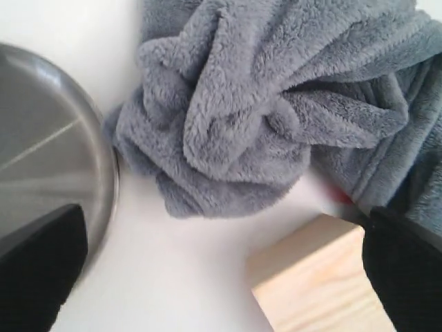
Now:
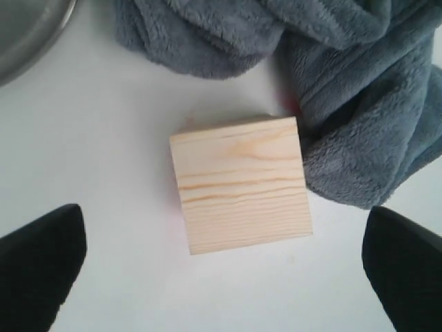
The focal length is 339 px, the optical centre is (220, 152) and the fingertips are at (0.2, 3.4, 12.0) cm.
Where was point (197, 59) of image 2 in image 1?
[246, 203]
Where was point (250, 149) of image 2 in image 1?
[331, 273]
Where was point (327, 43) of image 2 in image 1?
[360, 147]
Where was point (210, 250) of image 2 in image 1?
out of view
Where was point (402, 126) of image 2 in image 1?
out of view
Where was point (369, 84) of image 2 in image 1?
[413, 163]
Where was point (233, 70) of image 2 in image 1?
[279, 194]
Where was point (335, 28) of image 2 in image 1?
[362, 132]
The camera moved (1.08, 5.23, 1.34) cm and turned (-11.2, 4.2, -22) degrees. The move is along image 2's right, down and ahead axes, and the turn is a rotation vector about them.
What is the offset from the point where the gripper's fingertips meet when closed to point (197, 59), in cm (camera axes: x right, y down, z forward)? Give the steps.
Same point in image 1: (246, 203)
Lens distortion: small
With the camera's turn undone = (246, 203) rotated by (11.2, -4.2, 22) degrees = (213, 139)
Parallax in y = 139 - 59 = 80 px
Pixels from centre = 139 - 152 = -13 px
Depth = (focal length * move down - pixels from centre * move ahead) / parallax = (339 * 5.23 - (-13) * 1.34) / 80 = (1772.97 - (-17.42)) / 80 = 1790.39 / 80 = 22.4 cm
Right of the camera = (x - centre x) * depth / focal length = (197 - 220) * 22.4 / 339 = -1.5 cm
Down from the camera = (y - centre y) * depth / focal length = (59 - 152) * 22.4 / 339 = -6.1 cm
Offset = (right, down, depth) - fingertips = (-1.5, -6.1, 22.4) - (0.2, 3.4, 12.0) = (-1.7, -9.5, 10.4) cm
Between the fingers? no
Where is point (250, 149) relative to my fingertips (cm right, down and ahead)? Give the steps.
Same point in image 1: (331, 273)
Lens distortion: small
With the camera's turn undone = (331, 273) rotated by (11.2, -4.2, 22) degrees = (262, 228)
Parallax in y = 228 - 149 = 79 px
Pixels from centre = 228 - 152 = 76 px
Depth = (focal length * move down - pixels from centre * move ahead) / parallax = (339 * 5.23 - 76 * 1.34) / 79 = (1772.97 - 101.84) / 79 = 1671.13 / 79 = 21.2 cm
Right of the camera = (x - centre x) * depth / focal length = (250 - 220) * 21.2 / 339 = 1.9 cm
Down from the camera = (y - centre y) * depth / focal length = (149 - 152) * 21.2 / 339 = -0.2 cm
Offset = (right, down, depth) - fingertips = (1.9, -0.2, 21.2) - (0.2, 3.4, 12.0) = (1.7, -3.6, 9.2) cm
Between the fingers? no
